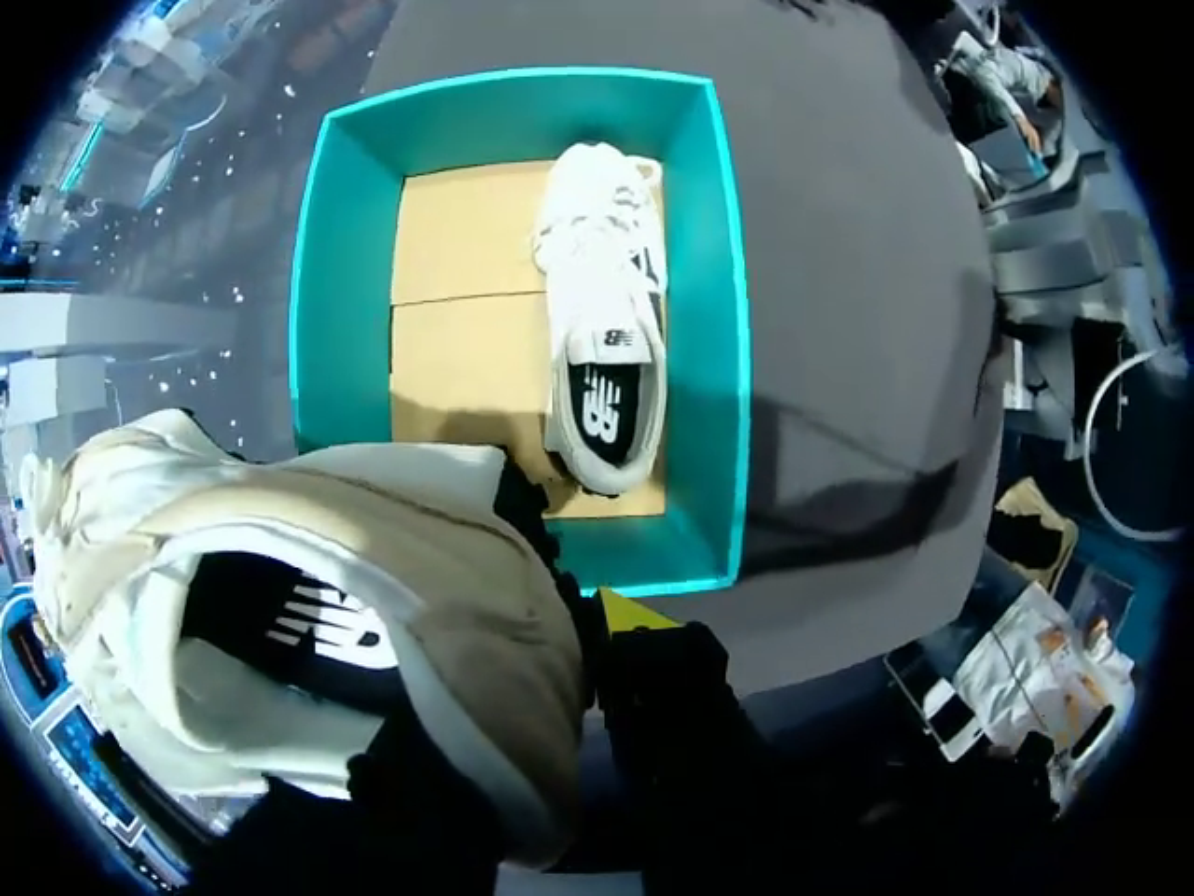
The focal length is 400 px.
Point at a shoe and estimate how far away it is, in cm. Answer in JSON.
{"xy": [599, 228], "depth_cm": 24.9}
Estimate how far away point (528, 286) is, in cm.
33.4
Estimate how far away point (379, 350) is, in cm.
32.2
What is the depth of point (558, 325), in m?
0.251
